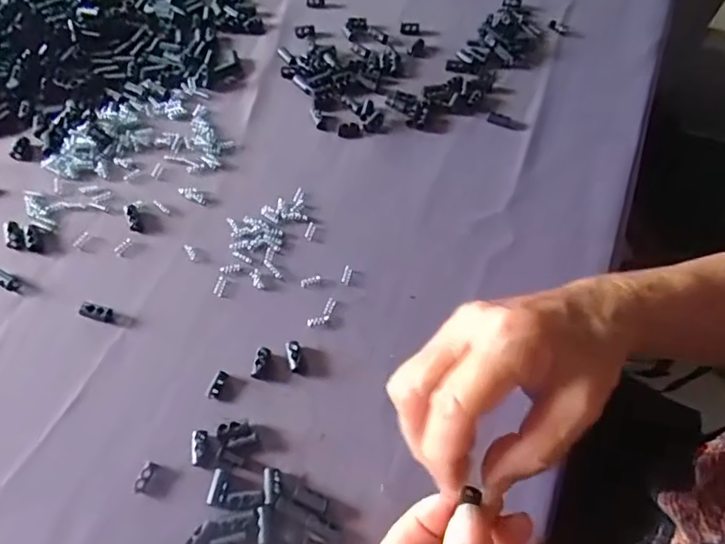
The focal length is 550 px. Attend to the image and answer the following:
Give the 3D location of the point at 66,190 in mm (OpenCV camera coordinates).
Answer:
(-212, -58, 386)

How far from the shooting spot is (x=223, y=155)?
41.9 centimetres

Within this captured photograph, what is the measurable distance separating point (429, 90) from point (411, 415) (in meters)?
0.318

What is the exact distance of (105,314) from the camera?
1.108 ft

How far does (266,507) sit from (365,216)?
20.6 centimetres

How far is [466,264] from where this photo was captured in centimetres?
38.9

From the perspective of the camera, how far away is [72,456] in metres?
0.294

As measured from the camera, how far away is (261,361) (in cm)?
32.9

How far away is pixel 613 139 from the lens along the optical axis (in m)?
0.457

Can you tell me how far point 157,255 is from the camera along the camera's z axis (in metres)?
0.366

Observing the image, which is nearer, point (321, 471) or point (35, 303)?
point (321, 471)

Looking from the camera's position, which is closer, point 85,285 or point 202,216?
point 85,285

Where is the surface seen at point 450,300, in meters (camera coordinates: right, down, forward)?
(0.058, 0.019, 0.368)

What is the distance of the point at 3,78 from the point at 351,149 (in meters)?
0.279

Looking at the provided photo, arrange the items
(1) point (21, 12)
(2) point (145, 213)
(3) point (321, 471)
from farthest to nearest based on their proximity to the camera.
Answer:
(1) point (21, 12) > (2) point (145, 213) > (3) point (321, 471)

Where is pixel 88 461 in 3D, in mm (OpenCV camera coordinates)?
(-149, 103, 294)

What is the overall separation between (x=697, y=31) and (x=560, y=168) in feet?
2.866

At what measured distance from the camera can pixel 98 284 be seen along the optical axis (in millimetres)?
351

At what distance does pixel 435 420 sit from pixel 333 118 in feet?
0.957

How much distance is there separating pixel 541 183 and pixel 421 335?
0.171 meters

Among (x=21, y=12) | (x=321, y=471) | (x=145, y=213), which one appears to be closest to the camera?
(x=321, y=471)

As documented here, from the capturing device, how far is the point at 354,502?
11.68 inches

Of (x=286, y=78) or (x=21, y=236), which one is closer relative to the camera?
(x=21, y=236)
